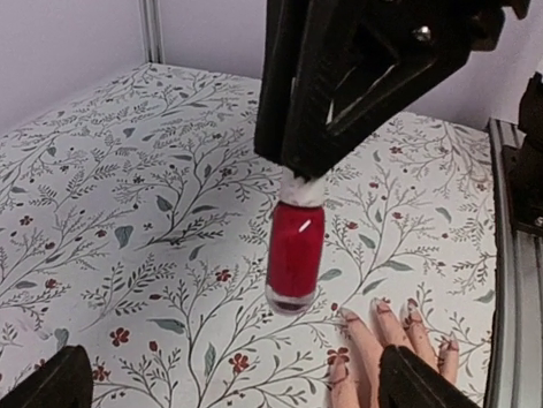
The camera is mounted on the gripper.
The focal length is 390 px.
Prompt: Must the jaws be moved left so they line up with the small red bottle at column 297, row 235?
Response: No.

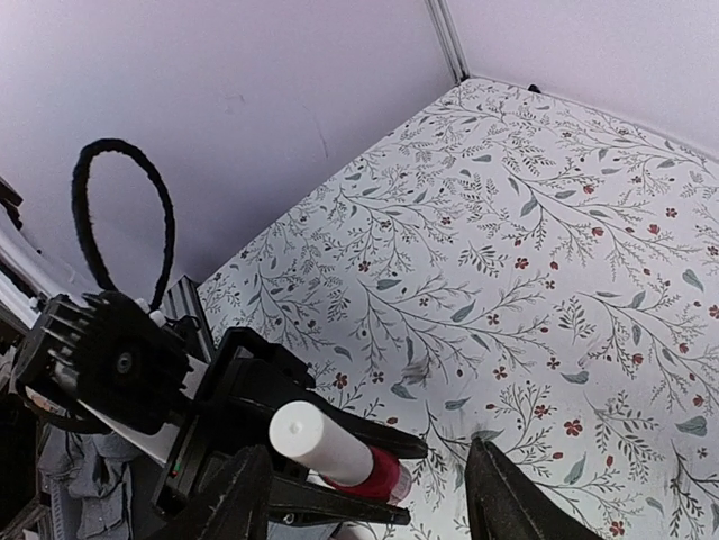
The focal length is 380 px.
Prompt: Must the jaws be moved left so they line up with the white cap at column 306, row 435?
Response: Yes.

